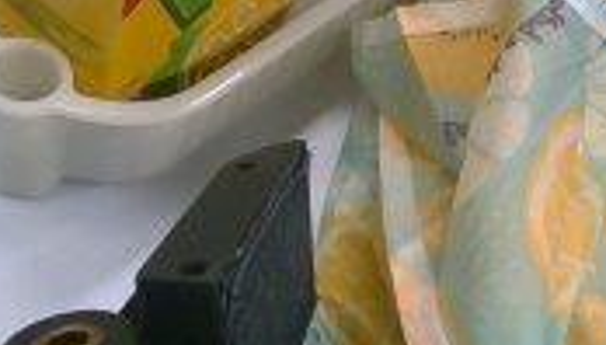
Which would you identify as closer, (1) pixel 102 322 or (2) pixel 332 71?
(1) pixel 102 322

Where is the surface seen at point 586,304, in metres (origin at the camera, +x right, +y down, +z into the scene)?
(0.059, 0.028, 0.150)

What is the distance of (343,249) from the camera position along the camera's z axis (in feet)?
0.624

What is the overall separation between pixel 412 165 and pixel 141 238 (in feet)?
0.213

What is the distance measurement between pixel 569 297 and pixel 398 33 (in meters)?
0.073

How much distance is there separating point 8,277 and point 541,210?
0.112 metres

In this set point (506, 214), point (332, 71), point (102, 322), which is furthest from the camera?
point (332, 71)

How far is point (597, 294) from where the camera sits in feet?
0.497

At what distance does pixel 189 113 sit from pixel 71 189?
4.1 cm

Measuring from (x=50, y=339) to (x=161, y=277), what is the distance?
11 mm

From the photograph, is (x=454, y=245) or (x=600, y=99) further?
(x=600, y=99)

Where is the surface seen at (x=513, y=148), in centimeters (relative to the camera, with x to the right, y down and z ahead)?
(3.9, -0.5, 13.7)

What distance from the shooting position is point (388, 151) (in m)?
0.184

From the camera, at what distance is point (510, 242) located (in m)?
0.132

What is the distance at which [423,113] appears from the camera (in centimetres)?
17.4

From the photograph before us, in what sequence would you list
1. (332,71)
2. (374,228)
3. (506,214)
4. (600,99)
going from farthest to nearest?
(332,71) → (374,228) → (600,99) → (506,214)

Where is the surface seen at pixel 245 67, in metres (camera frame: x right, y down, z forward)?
(-0.011, -0.022, 0.167)

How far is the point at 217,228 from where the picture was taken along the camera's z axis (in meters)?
0.082

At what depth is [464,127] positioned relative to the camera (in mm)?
166

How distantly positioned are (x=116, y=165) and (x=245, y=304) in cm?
10.6

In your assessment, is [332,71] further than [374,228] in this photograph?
Yes

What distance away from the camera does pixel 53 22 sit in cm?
15.3

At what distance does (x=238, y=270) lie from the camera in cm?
7.5
